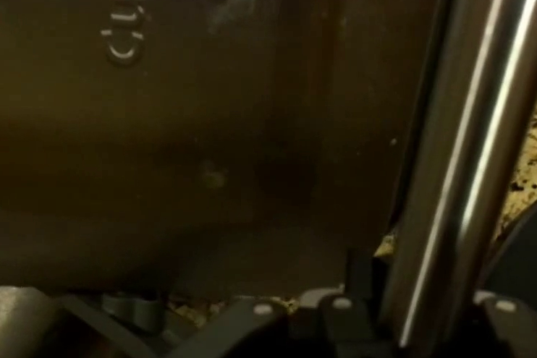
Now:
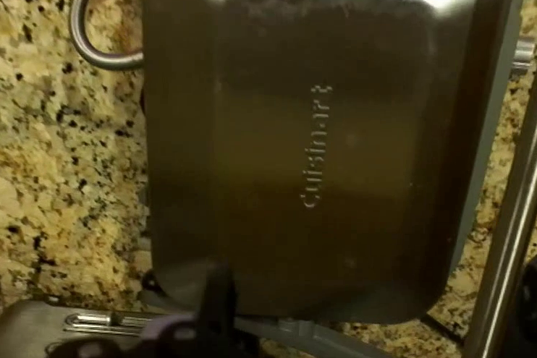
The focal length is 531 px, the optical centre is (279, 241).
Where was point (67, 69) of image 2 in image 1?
out of view
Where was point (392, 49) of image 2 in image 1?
out of view
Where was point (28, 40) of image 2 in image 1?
out of view
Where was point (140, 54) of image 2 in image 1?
out of view
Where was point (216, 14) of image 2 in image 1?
out of view
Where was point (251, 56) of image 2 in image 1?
out of view
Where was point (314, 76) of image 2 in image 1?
out of view
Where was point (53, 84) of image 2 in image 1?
out of view
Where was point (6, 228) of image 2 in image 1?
out of view
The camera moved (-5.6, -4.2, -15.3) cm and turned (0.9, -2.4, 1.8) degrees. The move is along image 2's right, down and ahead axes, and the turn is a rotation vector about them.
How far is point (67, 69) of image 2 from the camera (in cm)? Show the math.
Same point in image 1: out of view, so can't triangulate
Depth by eye: about 47.5 cm
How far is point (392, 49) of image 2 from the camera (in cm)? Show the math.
Same point in image 1: out of view, so can't triangulate
Depth by eye: about 30.6 cm
